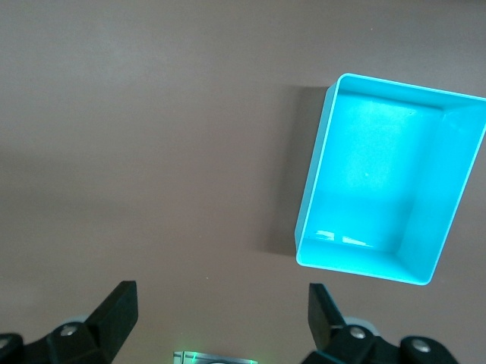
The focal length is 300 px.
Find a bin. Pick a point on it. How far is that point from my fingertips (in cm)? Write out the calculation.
Where the fingertips would meet: pixel (225, 290), depth: about 16.4 cm
Bin: pixel (313, 189), depth: about 47.9 cm
Ahead = object depth - fingertip depth = 47.9 - 16.4 = 31.5 cm
Right of the fingertips: about 12.2 cm
Down from the fingertips: about -4.9 cm
Total distance = sqrt(ahead^2 + right^2 + down^2) = sqrt(31.5^2 + 12.2^2 + (-4.9)^2) = 34.1 cm
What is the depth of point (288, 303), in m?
0.64
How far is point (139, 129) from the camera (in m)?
0.56
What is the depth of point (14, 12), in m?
0.52
